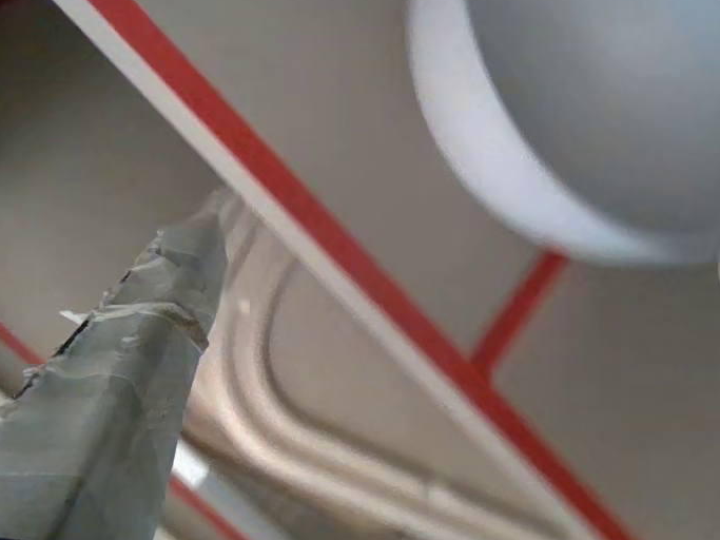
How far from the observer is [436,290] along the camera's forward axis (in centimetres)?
19.8

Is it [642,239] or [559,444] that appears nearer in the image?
[642,239]

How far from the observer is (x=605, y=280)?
0.735 ft

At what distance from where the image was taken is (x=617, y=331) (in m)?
0.224

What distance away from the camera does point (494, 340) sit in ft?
0.670

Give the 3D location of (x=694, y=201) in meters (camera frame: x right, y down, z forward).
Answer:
(0.088, -0.018, 0.174)

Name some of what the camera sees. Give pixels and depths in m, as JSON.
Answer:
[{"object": "dish", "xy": [618, 81], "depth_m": 0.201}]

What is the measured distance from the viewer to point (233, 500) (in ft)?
1.272

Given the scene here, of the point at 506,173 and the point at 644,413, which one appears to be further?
the point at 644,413

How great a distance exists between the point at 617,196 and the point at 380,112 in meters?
0.069

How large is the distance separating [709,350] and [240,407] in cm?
17.9

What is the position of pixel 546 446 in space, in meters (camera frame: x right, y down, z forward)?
(0.058, 0.055, 0.209)

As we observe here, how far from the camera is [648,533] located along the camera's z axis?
22.0cm

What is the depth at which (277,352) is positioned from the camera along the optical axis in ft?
0.905

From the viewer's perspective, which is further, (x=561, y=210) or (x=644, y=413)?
(x=644, y=413)

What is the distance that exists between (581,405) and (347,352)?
10.3 cm

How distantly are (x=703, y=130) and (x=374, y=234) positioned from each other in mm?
98

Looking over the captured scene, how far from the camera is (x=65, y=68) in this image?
57.6 cm
